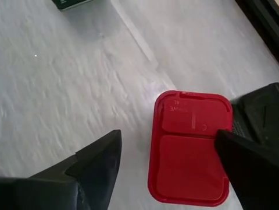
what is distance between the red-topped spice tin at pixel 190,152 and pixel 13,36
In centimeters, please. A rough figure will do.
23 cm
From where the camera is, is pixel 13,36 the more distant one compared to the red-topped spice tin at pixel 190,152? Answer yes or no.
yes
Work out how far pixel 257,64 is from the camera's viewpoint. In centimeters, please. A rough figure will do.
18 cm
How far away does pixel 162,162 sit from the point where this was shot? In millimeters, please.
100 mm
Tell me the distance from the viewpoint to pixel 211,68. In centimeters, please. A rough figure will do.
19 cm
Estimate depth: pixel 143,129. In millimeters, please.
188 mm
